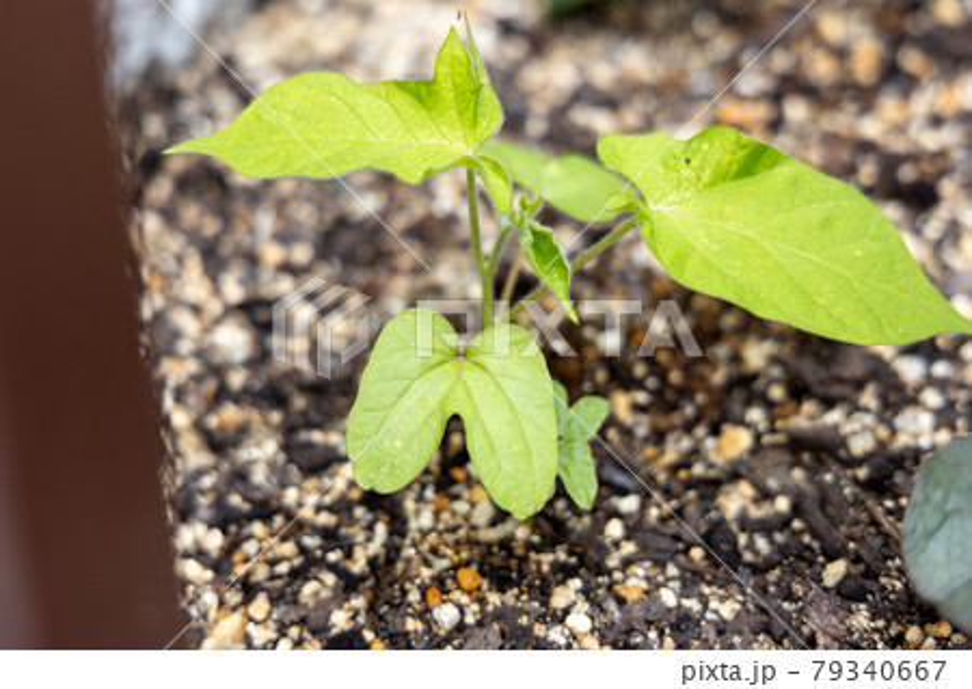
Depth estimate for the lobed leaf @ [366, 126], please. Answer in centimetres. 24.8 centimetres
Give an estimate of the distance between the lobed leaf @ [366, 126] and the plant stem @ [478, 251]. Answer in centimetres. 3.4 centimetres
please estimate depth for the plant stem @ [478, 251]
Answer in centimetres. 26.7 centimetres
